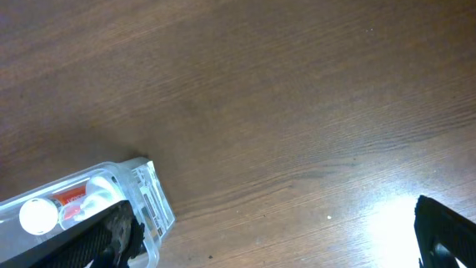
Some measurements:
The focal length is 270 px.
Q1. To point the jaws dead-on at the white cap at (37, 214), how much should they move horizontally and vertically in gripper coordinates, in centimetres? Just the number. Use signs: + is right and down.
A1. -21.2, 11.6

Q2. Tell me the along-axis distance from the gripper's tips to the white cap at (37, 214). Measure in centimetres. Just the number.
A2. 11.6

